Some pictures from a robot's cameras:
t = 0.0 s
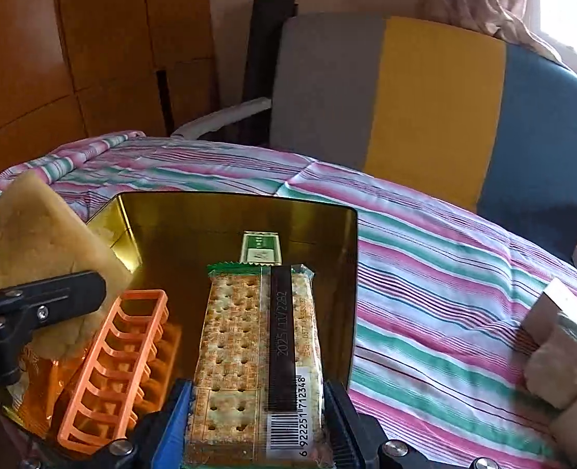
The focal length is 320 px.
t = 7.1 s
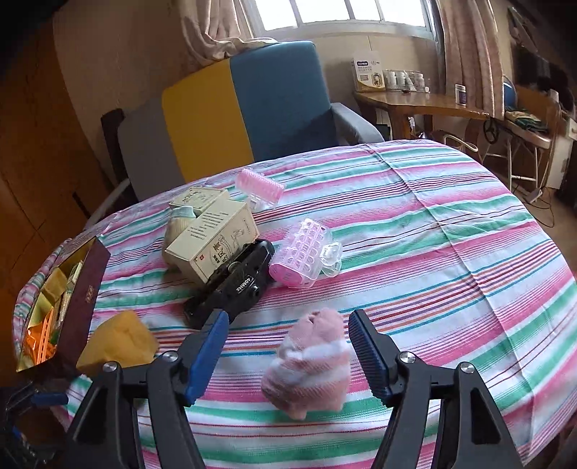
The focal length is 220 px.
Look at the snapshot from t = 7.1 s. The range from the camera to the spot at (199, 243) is 21 cm.
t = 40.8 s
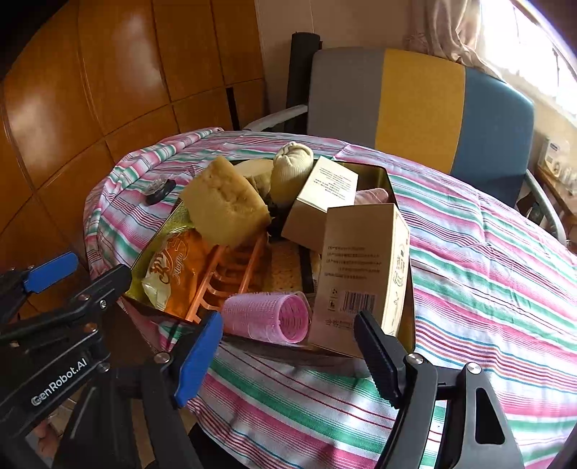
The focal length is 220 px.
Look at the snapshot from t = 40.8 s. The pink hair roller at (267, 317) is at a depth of 13 cm.
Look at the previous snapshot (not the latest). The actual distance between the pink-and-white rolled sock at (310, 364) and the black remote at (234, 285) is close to 10 cm.
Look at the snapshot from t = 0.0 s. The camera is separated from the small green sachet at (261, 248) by 27 cm.
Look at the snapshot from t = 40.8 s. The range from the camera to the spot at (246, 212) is 18 cm.
